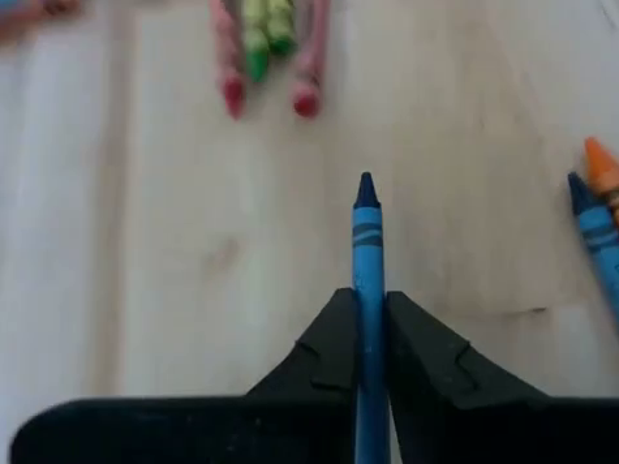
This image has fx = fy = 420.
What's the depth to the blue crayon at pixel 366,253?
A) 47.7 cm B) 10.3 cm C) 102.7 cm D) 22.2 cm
B
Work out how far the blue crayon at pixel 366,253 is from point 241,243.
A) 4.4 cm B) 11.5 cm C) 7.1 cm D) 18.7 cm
A
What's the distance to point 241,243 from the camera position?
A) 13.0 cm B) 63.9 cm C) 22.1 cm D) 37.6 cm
A
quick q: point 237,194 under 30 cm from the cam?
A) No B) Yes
B
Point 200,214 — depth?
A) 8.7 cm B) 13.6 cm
B
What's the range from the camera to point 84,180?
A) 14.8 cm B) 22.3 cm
A
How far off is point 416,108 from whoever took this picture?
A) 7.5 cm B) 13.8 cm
B
